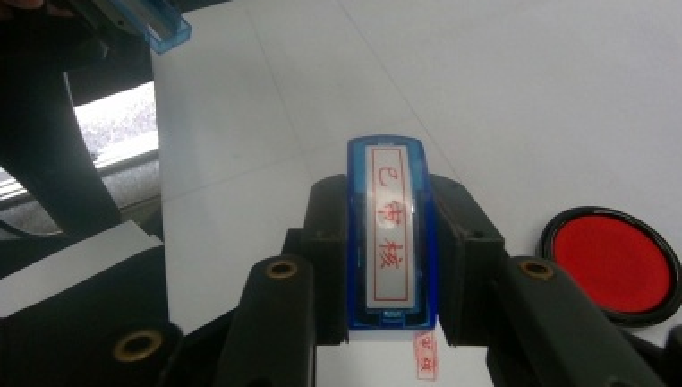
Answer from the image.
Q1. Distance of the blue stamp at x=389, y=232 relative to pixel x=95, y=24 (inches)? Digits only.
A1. 8.6

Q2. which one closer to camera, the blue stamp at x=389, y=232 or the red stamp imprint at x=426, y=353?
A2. blue stamp

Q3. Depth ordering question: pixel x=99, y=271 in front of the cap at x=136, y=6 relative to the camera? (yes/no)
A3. no

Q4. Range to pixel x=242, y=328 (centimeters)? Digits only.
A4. 5.7

